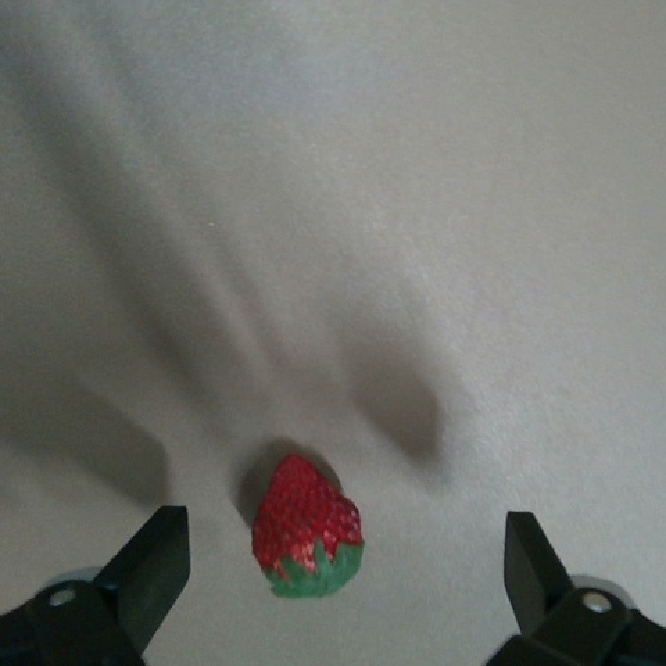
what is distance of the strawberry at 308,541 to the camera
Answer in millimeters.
143mm
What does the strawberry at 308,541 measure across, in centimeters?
3.3cm
